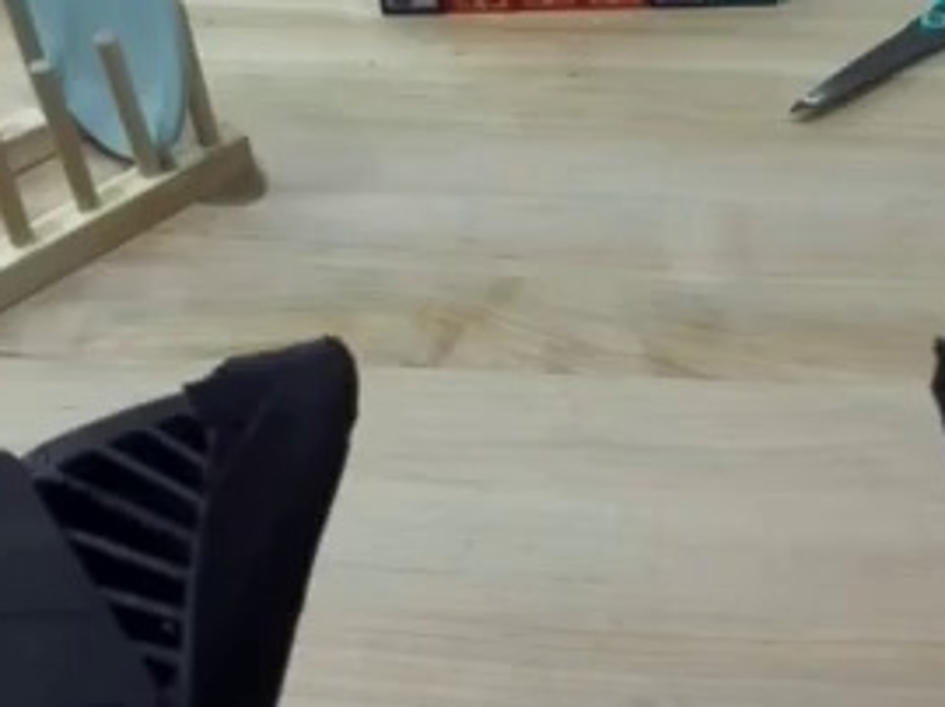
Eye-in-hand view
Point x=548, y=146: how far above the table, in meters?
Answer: Approximately 0.000m.
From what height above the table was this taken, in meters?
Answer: Approximately 0.285m.
